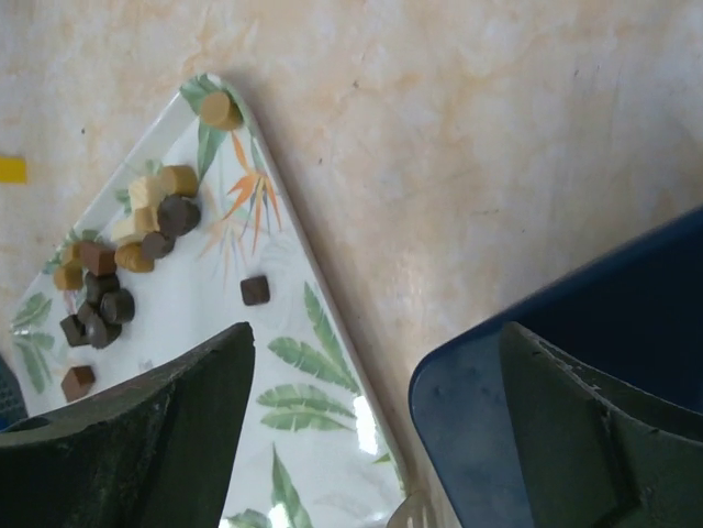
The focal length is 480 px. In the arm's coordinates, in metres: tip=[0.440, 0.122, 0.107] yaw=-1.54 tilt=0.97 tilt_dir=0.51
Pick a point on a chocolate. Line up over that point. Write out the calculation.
Chocolate: at (116, 308)
Spot straight below the gripper: (486, 303)
Gap right in the picture ≈ -0.300 m
Gap up in the picture ≈ -0.025 m
Picture right, in the arm's axes = (cos(yaw), sin(yaw)) = (cos(-1.54), sin(-1.54)) = (0.031, -1.000)
Picture up, in the arm's axes = (-sin(yaw), cos(yaw)) = (1.000, 0.031)
Move = gap right × picture right + gap up × picture up = -0.300 × (0.031, -1.000) + (-0.025) × (1.000, 0.031) = (-0.034, 0.299) m
Target = tip + move = (0.440, 0.122) + (-0.034, 0.299) = (0.406, 0.421) m
Distance to move = √((-0.034)² + 0.299²) = 0.301 m
Lined up before moving (within 0.02 m)? 0.301 ≥ 0.02, so no
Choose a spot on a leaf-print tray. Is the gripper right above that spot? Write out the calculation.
Leaf-print tray: at (316, 470)
Spot straight below the gripper: (486, 303)
Gap right in the picture ≈ -0.107 m
Gap up in the picture ≈ -0.110 m
Picture right, in the arm's axes = (cos(yaw), sin(yaw)) = (cos(-1.54), sin(-1.54)) = (0.031, -1.000)
Picture up, in the arm's axes = (-sin(yaw), cos(yaw)) = (1.000, 0.031)
Move = gap right × picture right + gap up × picture up = -0.107 × (0.031, -1.000) + (-0.110) × (1.000, 0.031) = (-0.113, 0.104) m
Target = tip + move = (0.440, 0.122) + (-0.113, 0.104) = (0.327, 0.226) m
Distance to move = √((-0.113)² + 0.104²) = 0.154 m
Lined up (within 0.02 m)? 0.154 ≥ 0.02, so no
